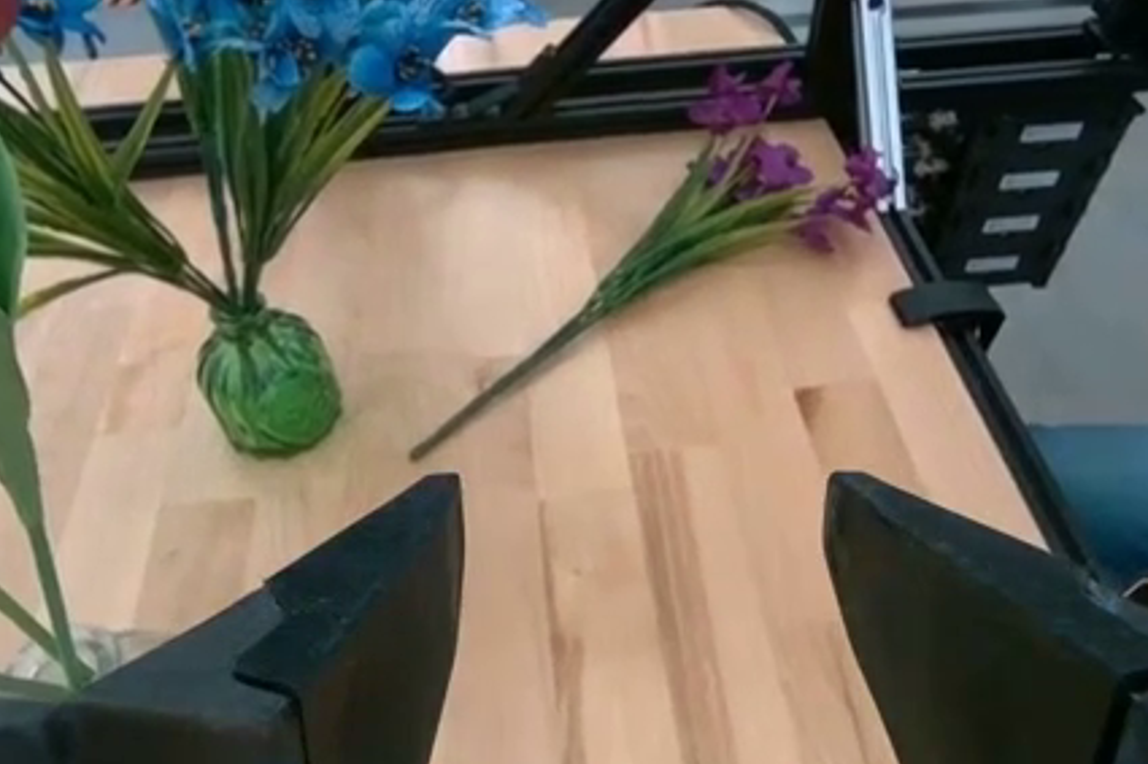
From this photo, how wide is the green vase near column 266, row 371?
roughly 62 millimetres
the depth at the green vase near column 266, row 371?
roughly 422 millimetres
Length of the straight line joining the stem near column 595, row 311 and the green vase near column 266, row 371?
roughly 186 millimetres
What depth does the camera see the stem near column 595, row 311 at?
roughly 505 millimetres
